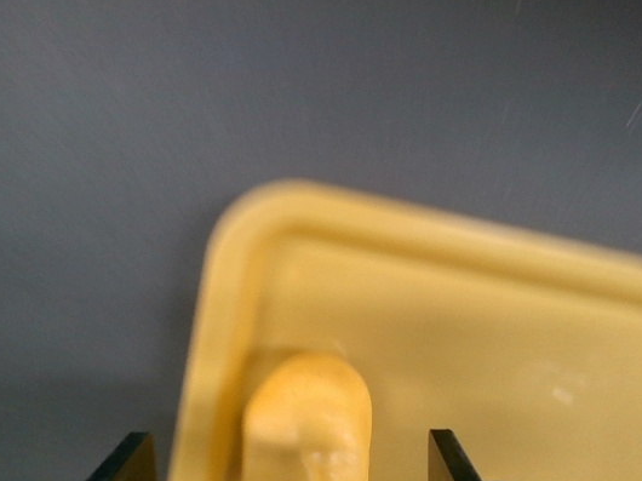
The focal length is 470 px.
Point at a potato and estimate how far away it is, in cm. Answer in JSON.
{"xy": [307, 456], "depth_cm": 18.2}
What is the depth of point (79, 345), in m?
0.218
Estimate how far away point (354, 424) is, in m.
0.188
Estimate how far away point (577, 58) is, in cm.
22.5
